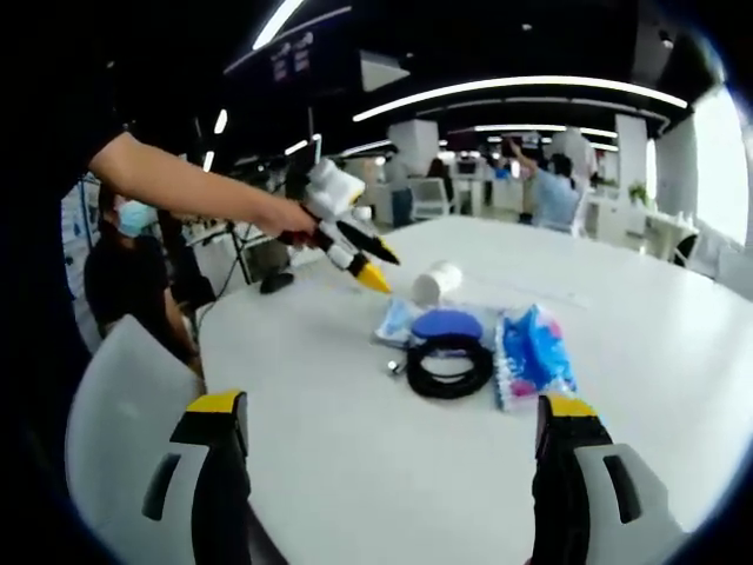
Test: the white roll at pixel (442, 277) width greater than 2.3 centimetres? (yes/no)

yes

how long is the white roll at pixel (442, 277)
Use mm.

Looks like 99 millimetres.

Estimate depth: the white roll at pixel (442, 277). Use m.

I'd say 0.414 metres.

